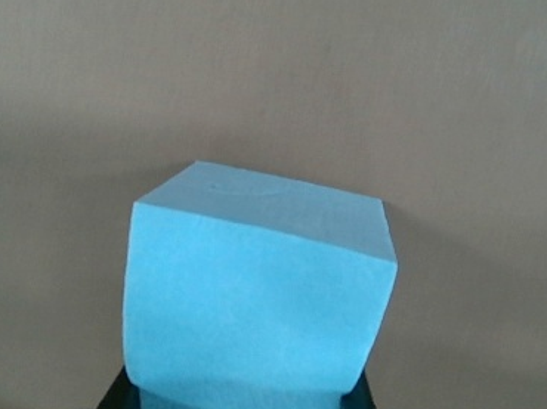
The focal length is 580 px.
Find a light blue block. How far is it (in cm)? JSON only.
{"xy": [260, 278], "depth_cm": 12.2}
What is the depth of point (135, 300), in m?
0.127
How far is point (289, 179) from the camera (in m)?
0.176
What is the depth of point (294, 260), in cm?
12.1
